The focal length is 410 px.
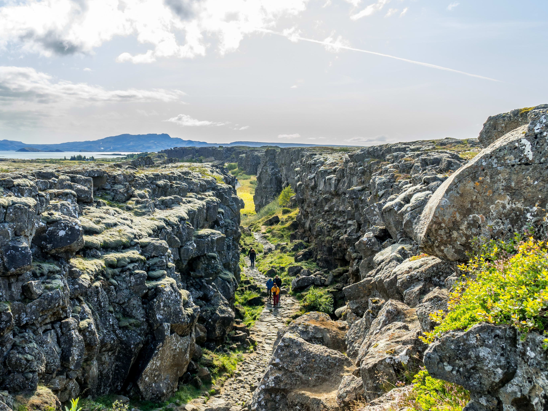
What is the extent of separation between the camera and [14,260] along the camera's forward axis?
17.9 m

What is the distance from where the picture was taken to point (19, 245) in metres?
18.4

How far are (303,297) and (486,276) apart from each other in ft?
108

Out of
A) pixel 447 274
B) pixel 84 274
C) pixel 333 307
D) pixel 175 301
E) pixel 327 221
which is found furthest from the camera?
pixel 327 221

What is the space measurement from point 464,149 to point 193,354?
142 feet

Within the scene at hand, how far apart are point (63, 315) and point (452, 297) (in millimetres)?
17514

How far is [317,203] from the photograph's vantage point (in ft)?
205

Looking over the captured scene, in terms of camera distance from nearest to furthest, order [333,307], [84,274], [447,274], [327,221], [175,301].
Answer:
[447,274] < [84,274] < [175,301] < [333,307] < [327,221]

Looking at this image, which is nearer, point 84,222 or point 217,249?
point 84,222

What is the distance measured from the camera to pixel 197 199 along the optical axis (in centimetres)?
4734

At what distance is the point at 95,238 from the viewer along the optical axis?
24.7 meters

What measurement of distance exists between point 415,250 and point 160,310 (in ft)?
48.7

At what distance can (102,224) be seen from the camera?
27.6m

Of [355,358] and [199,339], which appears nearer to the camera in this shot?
[355,358]

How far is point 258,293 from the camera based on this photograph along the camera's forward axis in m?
42.3

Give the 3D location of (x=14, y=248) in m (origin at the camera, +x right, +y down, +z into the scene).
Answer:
(-12.20, 2.04, 18.20)

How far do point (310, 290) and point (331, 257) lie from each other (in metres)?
7.84

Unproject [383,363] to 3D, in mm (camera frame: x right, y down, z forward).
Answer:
(3118, 4562, 12398)

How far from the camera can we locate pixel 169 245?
33.3 metres

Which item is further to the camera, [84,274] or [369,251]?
[369,251]

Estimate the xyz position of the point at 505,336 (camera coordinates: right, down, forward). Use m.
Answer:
(3.93, 2.24, 7.58)

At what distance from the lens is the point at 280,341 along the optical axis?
56.0ft

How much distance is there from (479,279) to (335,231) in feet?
135
